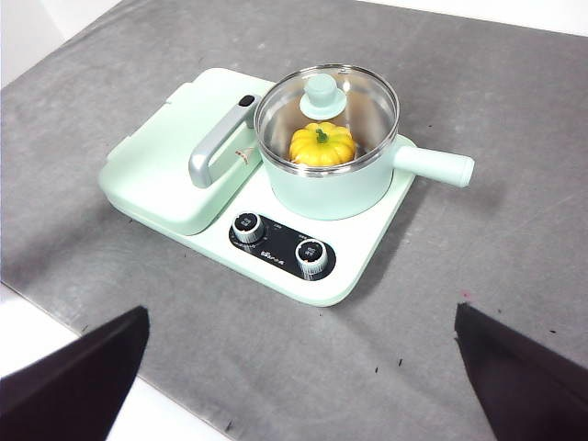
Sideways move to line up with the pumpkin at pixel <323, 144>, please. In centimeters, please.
right by 2.6

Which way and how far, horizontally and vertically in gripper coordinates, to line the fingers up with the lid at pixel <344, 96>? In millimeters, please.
right by 44; up by 36

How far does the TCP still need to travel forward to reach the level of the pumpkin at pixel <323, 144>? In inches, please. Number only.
14.8

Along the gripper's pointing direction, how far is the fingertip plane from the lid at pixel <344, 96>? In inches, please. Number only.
13.6

